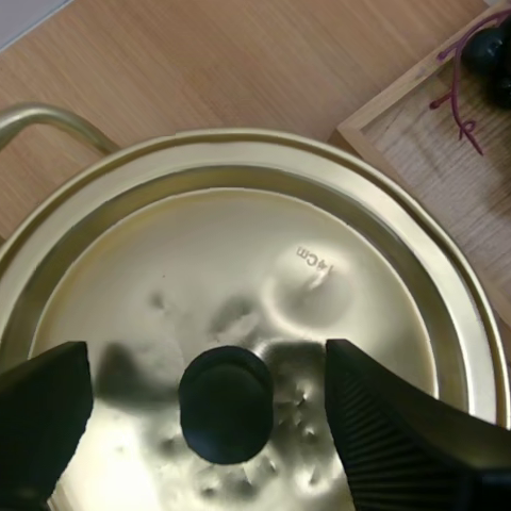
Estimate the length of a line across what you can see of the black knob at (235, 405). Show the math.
Physical size ≈ 2.3 cm
Endpoints: (179, 405), (273, 405)
Size in the image = 273 - 179 = 94 px
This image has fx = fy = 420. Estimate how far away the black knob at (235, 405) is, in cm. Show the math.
Distance from the camera = focal length · physical size / size in the image = 420 · 2.3 / 94 = 10.3 cm
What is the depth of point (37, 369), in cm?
9.3
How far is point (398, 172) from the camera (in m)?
0.202
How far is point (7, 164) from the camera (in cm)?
20.7
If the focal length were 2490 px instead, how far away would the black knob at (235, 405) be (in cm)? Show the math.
Distance from the camera = focal length · physical size / size in the image = 2490 · 2.3 / 94 = 60.9 cm
